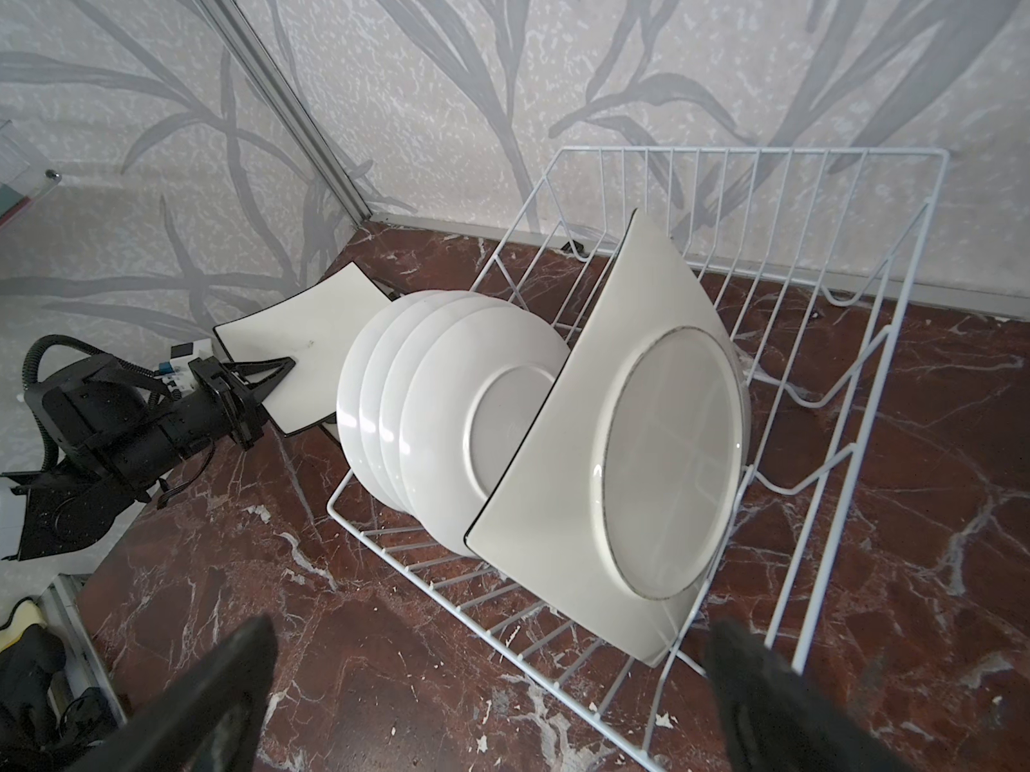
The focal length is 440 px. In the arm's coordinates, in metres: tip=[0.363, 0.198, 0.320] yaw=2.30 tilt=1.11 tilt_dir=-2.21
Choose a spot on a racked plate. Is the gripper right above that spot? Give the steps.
Racked plate: pixel (617, 435)
Going straight down, the gripper lands at: (618, 684)
Gap right in the picture ≈ 0.033 m
Gap up in the picture ≈ 0.102 m
Picture right, in the arm's axes = (cos(yaw), sin(yaw)) = (cos(2.30), sin(2.30)) = (-0.666, 0.746)
Picture up, in the arm's axes = (-sin(yaw), cos(yaw)) = (-0.746, -0.666)
Move = gap right * picture right + gap up * picture up = 0.033 * (-0.666, 0.746) + 0.102 * (-0.746, -0.666) = (-0.098, -0.043) m
Target = tip + move = (0.363, 0.198) + (-0.098, -0.043) = (0.265, 0.155) m
Distance to move = sqrt((-0.098)^2 + (-0.043)^2) = 0.107 m
Lined up (within 0.02 m)? 0.107 >= 0.02, so no
